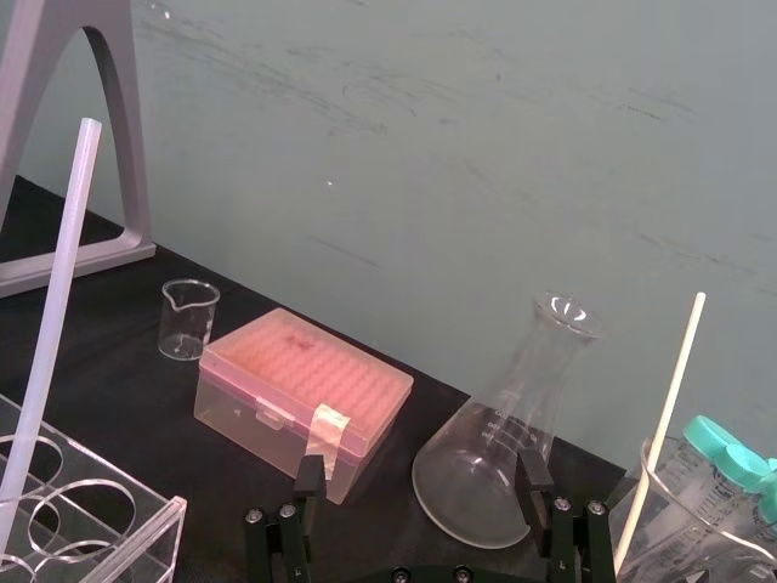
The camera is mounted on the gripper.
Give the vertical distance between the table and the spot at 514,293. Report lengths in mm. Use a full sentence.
Measured up from the table, the spot at 514,293 is at 16 millimetres.

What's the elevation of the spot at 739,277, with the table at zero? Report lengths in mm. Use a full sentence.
Measured up from the table, the spot at 739,277 is at 147 millimetres.

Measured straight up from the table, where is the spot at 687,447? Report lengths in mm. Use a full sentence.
Relative to the table, the height of the spot at 687,447 is 102 millimetres.

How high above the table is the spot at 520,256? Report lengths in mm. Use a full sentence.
Measured up from the table, the spot at 520,256 is at 67 millimetres.

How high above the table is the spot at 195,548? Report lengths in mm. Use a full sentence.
Relative to the table, the height of the spot at 195,548 is 0 millimetres.

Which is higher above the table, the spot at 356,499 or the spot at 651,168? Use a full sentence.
The one that's higher is the spot at 651,168.

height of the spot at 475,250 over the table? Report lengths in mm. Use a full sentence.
The spot at 475,250 is 49 millimetres above the table.

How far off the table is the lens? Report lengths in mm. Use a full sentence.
The camera is 236 millimetres above the table.

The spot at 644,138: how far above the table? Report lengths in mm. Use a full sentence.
The spot at 644,138 is 254 millimetres above the table.

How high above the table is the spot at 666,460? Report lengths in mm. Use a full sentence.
Relative to the table, the height of the spot at 666,460 is 85 millimetres.

